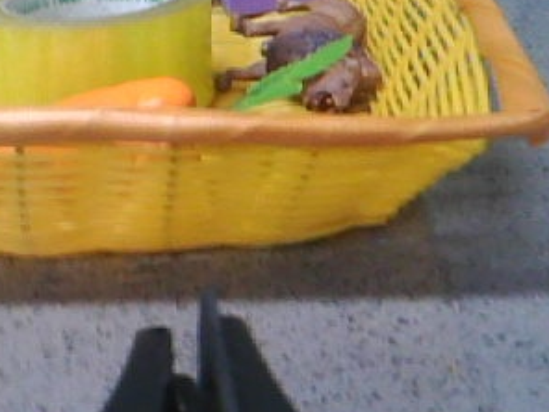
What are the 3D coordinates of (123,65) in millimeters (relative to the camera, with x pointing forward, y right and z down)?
(363, -61, -57)

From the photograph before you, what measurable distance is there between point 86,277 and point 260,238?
6.0 centimetres

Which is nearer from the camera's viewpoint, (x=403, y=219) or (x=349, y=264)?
(x=349, y=264)

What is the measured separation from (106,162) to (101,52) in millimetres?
102

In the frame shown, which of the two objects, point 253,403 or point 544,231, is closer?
point 253,403

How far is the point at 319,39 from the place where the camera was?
1.334ft

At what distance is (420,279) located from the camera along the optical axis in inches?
12.01

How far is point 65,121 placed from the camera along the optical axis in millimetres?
254

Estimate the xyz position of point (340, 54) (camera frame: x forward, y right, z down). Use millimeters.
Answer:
(395, 28, -65)

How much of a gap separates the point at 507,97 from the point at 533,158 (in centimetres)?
11.5

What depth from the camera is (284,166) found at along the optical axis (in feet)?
0.911

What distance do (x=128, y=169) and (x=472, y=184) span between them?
0.487 ft

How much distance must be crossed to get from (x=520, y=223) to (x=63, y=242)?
160 mm

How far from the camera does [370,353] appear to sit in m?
0.271

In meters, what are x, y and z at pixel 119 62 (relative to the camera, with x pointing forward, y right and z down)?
(0.362, -0.062, -0.058)

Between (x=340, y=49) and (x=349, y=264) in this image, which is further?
(x=340, y=49)

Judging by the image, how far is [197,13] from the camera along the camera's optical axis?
38.5 cm

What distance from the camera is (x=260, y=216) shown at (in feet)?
0.987

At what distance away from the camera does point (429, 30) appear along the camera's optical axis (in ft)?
1.220

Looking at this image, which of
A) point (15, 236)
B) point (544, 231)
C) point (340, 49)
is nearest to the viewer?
point (15, 236)

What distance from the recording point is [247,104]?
40.2 cm

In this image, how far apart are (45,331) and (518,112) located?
153mm

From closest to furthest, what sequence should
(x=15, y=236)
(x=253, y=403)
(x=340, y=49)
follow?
(x=253, y=403)
(x=15, y=236)
(x=340, y=49)
